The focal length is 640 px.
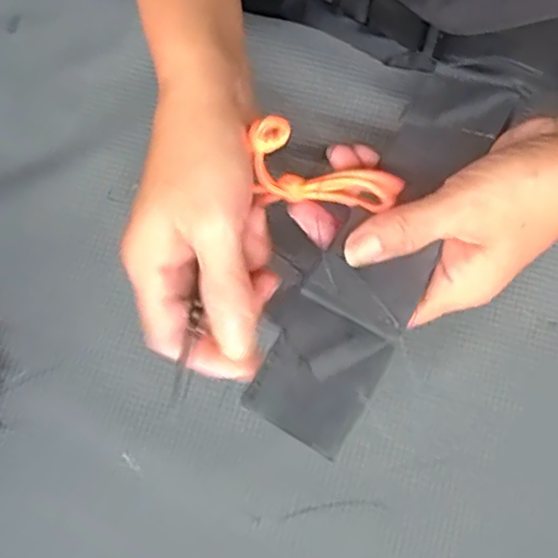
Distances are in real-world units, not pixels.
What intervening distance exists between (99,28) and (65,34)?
0.02 meters

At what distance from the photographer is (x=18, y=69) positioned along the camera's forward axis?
386 mm

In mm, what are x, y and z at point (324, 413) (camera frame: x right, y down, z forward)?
(18, 50, 260)

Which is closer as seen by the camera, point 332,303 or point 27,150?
point 332,303

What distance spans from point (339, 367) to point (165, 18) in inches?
6.41

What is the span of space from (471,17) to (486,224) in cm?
8.2

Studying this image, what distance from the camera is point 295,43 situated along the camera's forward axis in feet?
1.21

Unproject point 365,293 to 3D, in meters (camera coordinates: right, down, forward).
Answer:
(0.036, 0.005, 0.267)

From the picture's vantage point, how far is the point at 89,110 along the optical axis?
0.38 m

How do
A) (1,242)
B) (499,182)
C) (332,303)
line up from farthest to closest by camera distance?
(1,242), (332,303), (499,182)

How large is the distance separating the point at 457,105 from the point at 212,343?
152mm

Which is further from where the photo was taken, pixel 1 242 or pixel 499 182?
pixel 1 242

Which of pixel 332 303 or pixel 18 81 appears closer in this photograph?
pixel 332 303

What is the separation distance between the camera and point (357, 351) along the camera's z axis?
26.0cm

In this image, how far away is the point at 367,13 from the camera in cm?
34.4

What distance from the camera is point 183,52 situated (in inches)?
10.17

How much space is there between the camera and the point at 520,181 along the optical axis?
24.2cm

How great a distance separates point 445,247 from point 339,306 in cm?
5.0

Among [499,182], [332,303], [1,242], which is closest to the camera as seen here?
[499,182]

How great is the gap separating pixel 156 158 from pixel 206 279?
53mm

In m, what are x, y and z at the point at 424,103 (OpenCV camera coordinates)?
(0.071, -0.085, 0.299)

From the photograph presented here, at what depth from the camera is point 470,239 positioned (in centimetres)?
25.2

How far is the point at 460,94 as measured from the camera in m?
0.29
